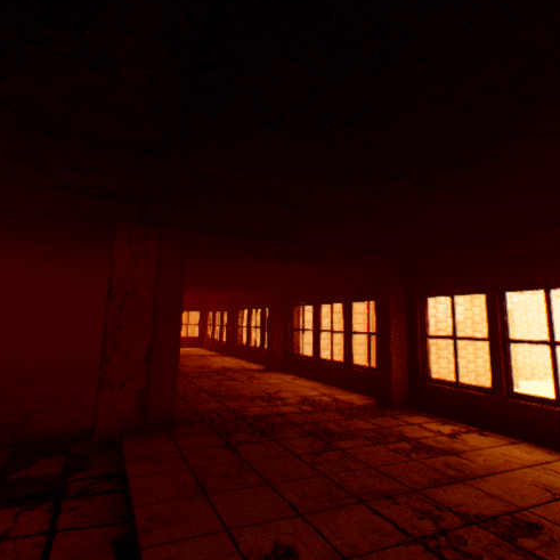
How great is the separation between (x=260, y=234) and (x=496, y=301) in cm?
356

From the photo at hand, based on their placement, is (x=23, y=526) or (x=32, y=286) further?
(x=32, y=286)

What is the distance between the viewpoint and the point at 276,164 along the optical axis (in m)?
2.95

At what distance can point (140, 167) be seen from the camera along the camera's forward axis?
304 cm

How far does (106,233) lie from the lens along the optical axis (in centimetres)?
545

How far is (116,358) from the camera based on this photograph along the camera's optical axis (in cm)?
466

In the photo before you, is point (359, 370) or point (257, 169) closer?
point (257, 169)

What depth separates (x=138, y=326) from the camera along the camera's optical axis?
480 cm

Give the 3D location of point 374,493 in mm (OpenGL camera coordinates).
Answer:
(783, -1760, -3165)

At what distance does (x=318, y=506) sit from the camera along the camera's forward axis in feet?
9.50

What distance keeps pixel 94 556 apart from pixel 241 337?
13554 millimetres

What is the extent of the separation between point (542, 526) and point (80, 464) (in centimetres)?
412

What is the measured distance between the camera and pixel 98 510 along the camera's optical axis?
2878 mm

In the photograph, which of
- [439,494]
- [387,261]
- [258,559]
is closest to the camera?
[258,559]

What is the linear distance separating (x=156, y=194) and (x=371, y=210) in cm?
234

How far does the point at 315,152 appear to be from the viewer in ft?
8.91

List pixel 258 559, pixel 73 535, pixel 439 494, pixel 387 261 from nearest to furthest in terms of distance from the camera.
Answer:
pixel 258 559
pixel 73 535
pixel 439 494
pixel 387 261

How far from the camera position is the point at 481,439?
4794 millimetres

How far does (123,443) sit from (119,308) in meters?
1.59

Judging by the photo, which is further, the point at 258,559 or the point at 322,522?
the point at 322,522

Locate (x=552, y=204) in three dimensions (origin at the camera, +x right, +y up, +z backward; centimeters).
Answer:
(281, 79, -379)

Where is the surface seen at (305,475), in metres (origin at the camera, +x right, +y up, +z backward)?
(0.23, -1.78, -3.48)

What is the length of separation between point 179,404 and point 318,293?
4.79m
